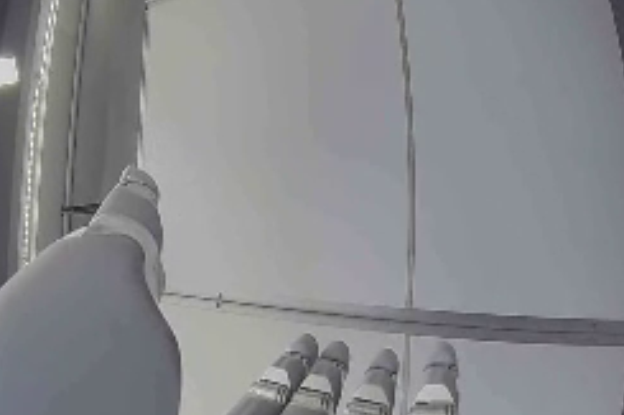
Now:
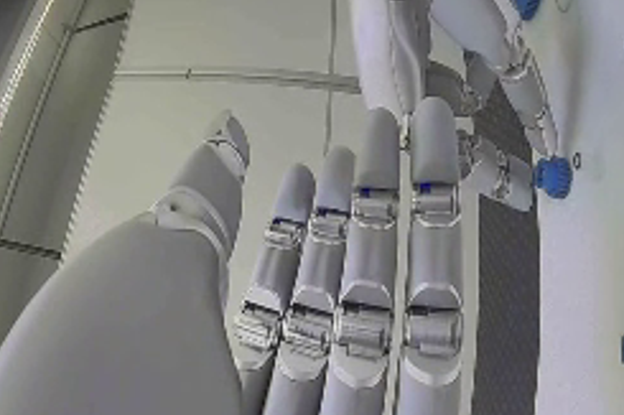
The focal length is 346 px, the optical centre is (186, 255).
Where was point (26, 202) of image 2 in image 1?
[89, 162]
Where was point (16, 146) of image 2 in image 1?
[66, 110]
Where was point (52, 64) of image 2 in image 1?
[81, 16]
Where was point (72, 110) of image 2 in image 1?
[113, 54]
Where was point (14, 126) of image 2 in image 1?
[58, 92]
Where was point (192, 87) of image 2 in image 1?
out of view
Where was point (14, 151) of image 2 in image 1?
[65, 116]
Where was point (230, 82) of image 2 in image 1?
out of view
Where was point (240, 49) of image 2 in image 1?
out of view
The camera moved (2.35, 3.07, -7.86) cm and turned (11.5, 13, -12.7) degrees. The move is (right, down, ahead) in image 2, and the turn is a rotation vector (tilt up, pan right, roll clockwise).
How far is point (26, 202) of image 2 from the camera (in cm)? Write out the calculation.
Same point in image 1: (89, 162)
Lens distortion: too large to triangulate
Estimated depth ≈ 164.3 cm
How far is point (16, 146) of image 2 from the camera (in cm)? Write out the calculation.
Same point in image 1: (66, 110)
Lens distortion: too large to triangulate
Estimated depth ≈ 167.3 cm
